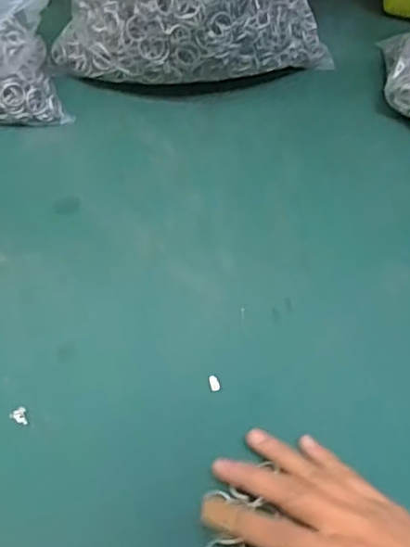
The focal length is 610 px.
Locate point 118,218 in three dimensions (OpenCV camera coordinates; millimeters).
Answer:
(-70, -44, 486)

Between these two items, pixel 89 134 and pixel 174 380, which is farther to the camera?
pixel 89 134

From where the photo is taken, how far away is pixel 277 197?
0.510 metres

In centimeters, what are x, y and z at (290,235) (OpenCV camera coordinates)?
(6.8, -3.0, 49.1)

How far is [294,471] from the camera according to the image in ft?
1.188

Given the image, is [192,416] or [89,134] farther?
[89,134]

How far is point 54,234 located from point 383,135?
30.9 cm

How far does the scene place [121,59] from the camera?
20.76 inches

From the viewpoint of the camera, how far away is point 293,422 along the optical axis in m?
0.403

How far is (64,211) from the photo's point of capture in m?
0.486

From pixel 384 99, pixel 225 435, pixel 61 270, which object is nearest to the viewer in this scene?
pixel 225 435

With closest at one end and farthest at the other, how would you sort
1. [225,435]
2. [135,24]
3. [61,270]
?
[225,435] → [61,270] → [135,24]

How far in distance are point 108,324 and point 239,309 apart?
95mm

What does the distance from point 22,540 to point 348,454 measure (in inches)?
7.95

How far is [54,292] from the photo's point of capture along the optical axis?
1.456 feet

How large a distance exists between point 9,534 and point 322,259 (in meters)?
0.288

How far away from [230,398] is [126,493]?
0.290ft

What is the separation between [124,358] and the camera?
1.381ft

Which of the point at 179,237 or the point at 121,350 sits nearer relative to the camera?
the point at 121,350

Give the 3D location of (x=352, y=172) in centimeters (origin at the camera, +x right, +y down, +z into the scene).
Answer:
(12.7, -8.7, 53.2)

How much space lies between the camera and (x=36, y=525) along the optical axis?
14.34 inches

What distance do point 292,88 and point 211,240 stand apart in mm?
202

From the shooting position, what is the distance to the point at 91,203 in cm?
49.3
